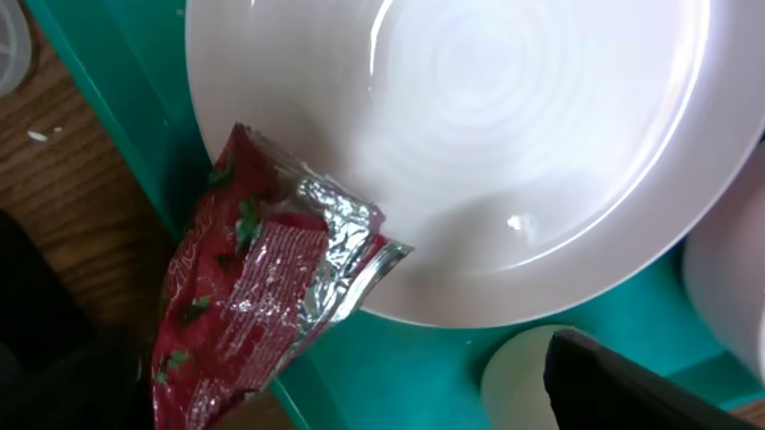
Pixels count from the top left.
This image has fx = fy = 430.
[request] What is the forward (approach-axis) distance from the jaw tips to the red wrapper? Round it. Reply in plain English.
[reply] Around 3 cm forward.
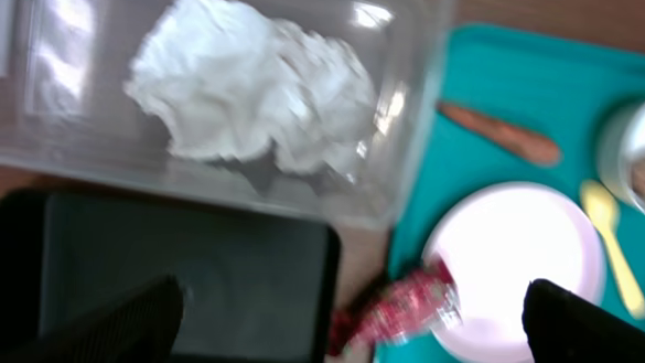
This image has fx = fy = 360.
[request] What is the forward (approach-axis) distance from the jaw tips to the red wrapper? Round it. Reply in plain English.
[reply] Around 16 cm forward.
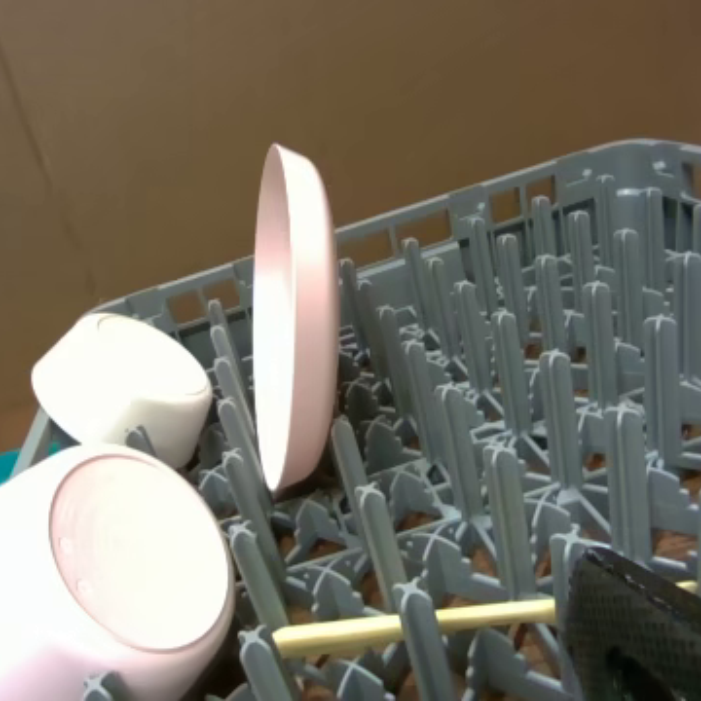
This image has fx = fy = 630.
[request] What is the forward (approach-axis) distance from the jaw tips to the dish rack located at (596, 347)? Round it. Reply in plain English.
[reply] Around 26 cm forward.
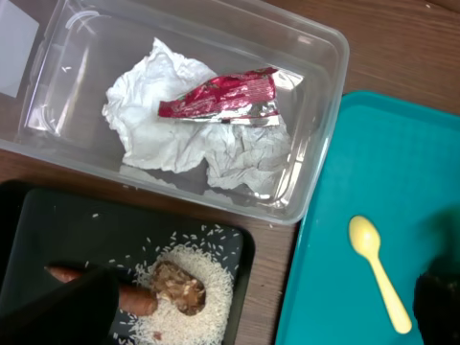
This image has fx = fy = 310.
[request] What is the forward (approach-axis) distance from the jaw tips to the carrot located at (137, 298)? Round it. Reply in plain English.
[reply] Around 17 cm forward.
